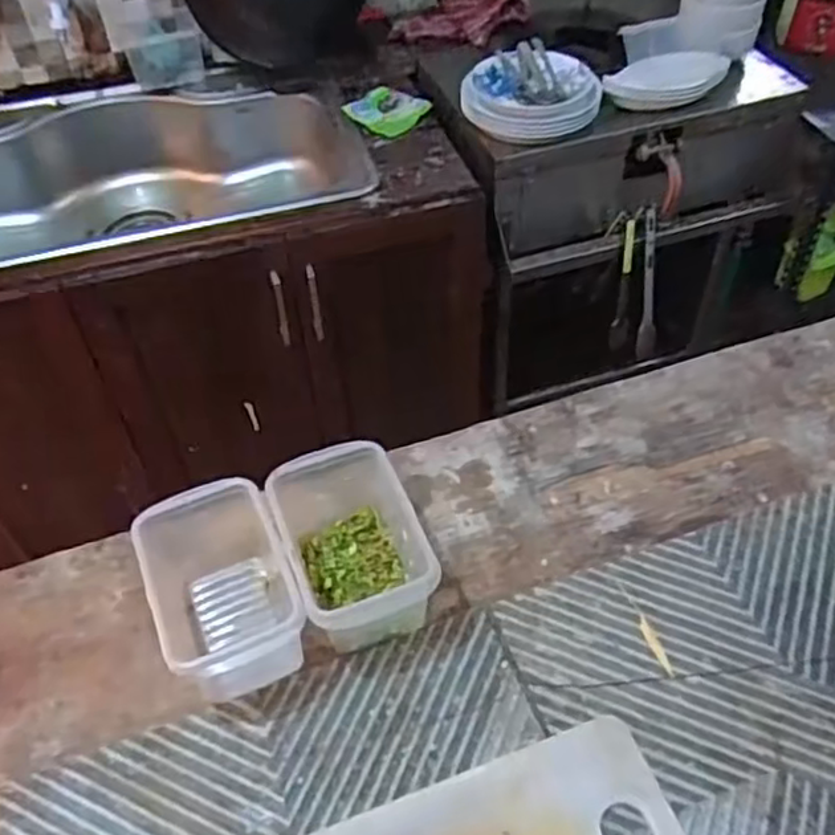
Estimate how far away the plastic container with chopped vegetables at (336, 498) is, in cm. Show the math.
Edges: (321, 449), (387, 638)
True size ≈ 16.8 cm
Size in pixels = √((387 − 321)² + (638 − 449)²) = 200 px
Focal length ≈ 810 px
Distance = focal length × true size ÷ size in pixels = 810 × 16.8 ÷ 200 = 68.0 cm
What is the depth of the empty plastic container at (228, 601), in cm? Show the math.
Edges: (186, 491), (253, 691)
True size ≈ 17.3 cm
Size in pixels = √((253 − 186)² + (691 − 491)²) = 211 px
Distance = focal length × true size ÷ size in pixels = 810 × 17.3 ÷ 211 = 66.4 cm
